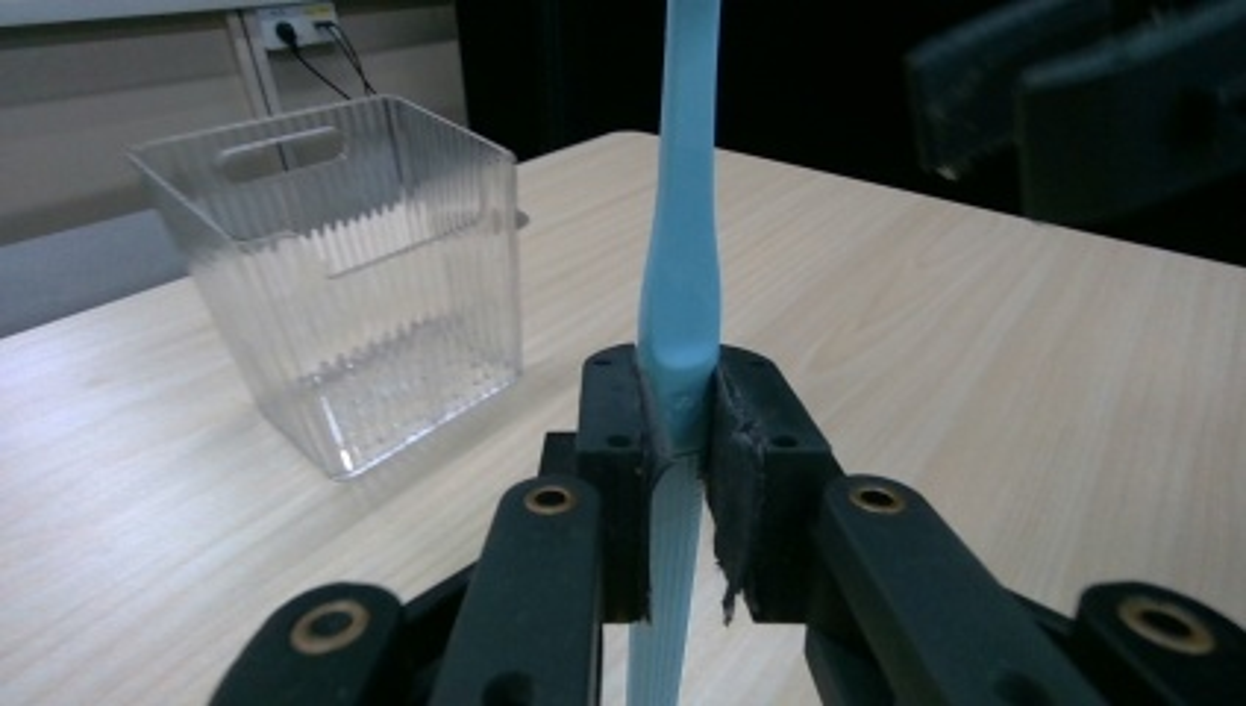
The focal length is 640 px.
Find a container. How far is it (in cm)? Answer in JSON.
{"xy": [336, 207], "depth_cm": 28.4}
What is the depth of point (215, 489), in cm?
23.8
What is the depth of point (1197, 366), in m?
0.313
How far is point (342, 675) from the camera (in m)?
0.050
